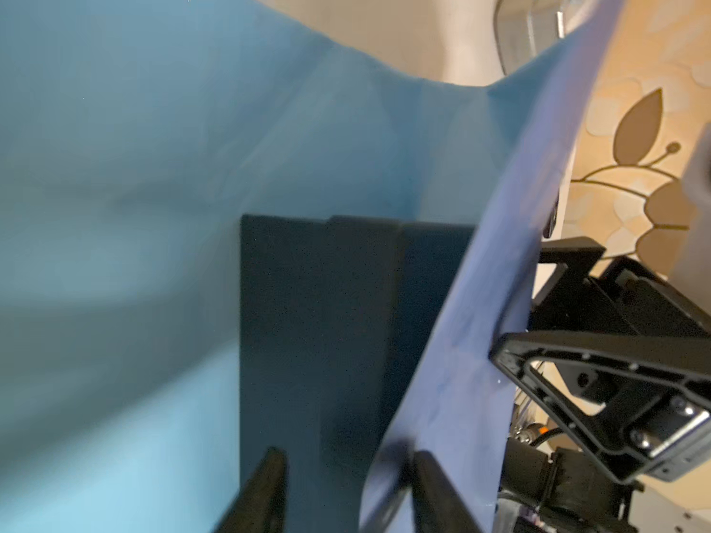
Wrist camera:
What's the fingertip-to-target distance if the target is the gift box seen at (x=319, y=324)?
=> 4.1 cm.
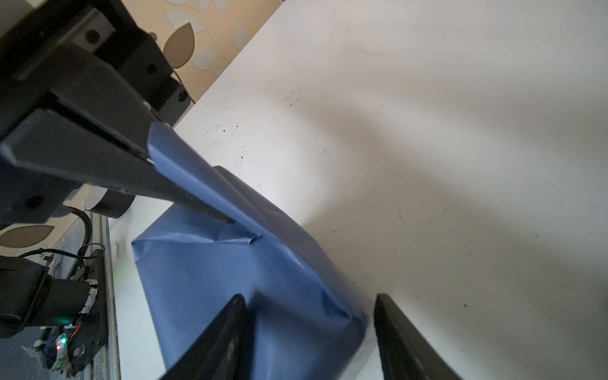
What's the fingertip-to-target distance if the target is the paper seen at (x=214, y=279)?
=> 5.1 cm.
